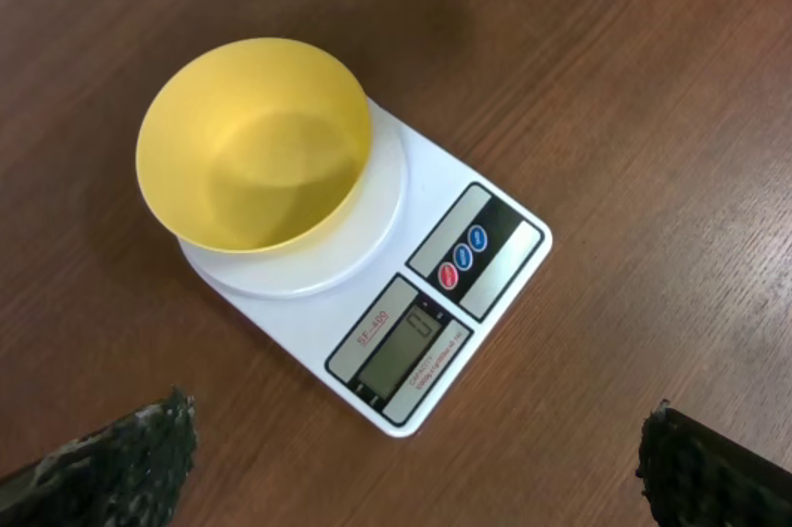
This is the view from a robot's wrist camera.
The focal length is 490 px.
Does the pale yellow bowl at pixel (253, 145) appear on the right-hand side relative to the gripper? Nope
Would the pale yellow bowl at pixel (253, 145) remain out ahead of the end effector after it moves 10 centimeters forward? Yep
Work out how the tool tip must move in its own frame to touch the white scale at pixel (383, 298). Left by 2.4 centimeters, down by 6.9 centimeters, forward by 16.8 centimeters
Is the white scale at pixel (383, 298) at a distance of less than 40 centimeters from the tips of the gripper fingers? Yep
